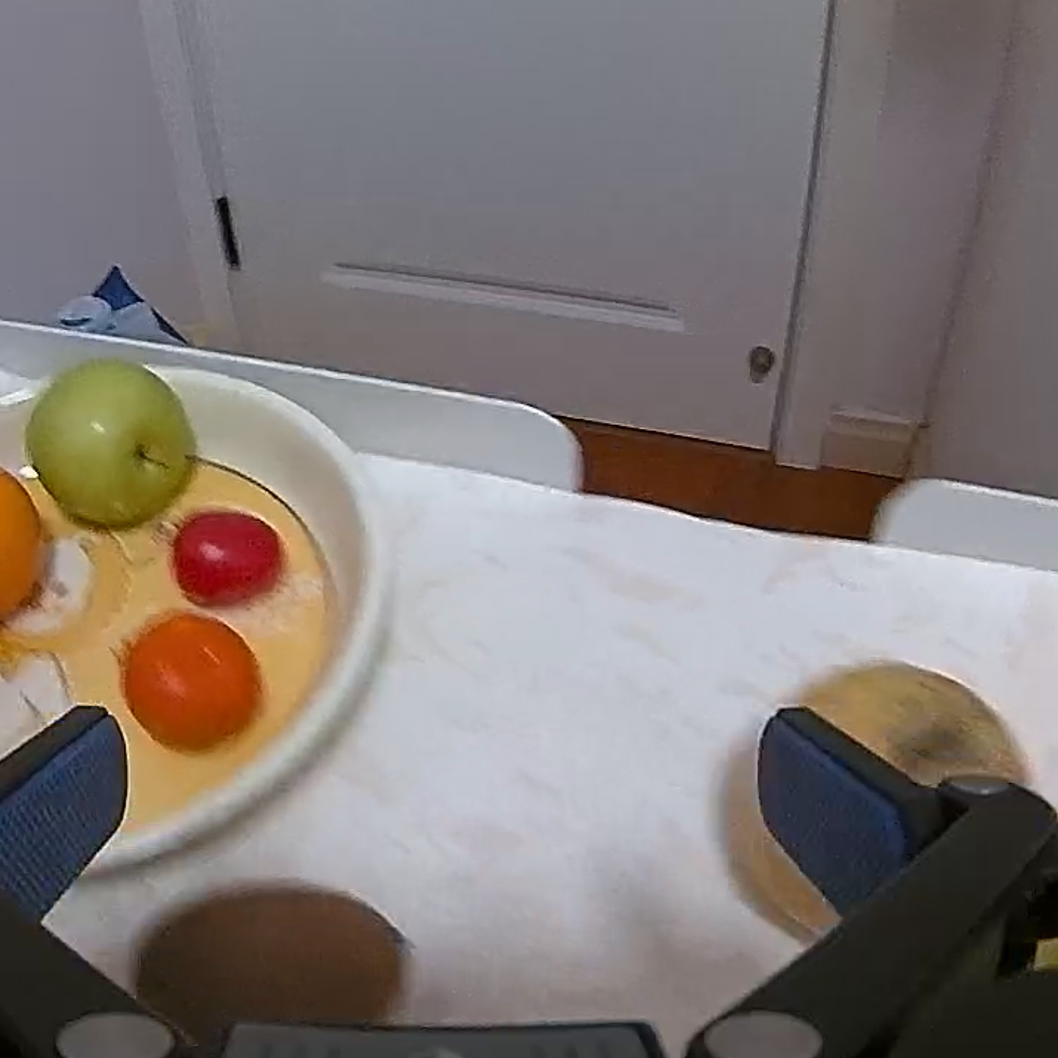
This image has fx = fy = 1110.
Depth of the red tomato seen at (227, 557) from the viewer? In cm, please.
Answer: 34.2
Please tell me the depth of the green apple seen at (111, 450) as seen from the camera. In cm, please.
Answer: 35.5
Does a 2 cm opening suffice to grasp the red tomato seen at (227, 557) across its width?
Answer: no
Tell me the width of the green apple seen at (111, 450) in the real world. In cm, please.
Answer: 5.5
